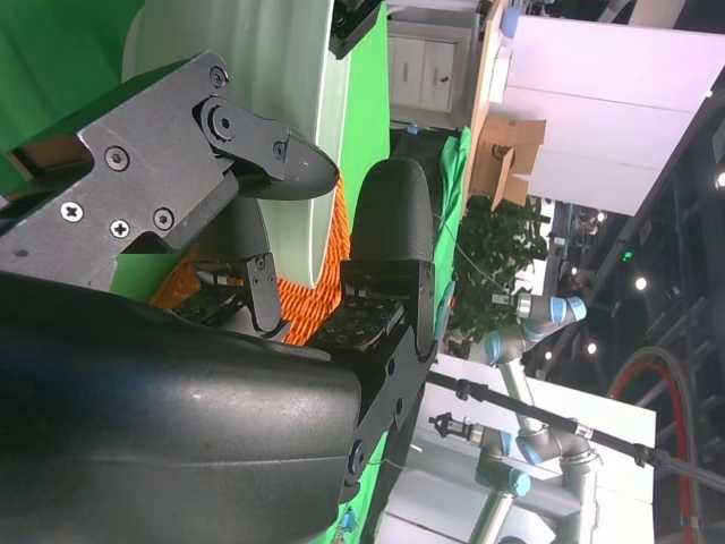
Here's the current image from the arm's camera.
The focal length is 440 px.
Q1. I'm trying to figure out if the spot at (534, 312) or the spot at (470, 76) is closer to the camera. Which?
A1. Looks like the spot at (534, 312).

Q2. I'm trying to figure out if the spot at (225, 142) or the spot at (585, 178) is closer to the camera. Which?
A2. Looks like the spot at (225, 142).

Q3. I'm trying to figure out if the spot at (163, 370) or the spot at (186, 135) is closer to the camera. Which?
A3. Looks like the spot at (163, 370).

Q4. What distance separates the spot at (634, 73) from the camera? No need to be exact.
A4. Close to 209 cm.

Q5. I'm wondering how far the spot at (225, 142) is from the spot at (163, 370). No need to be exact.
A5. About 6 cm.

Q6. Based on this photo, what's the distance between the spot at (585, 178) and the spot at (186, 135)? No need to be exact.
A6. Estimated: 284 cm.

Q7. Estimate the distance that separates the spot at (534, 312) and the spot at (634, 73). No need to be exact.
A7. Around 159 cm, point to point.

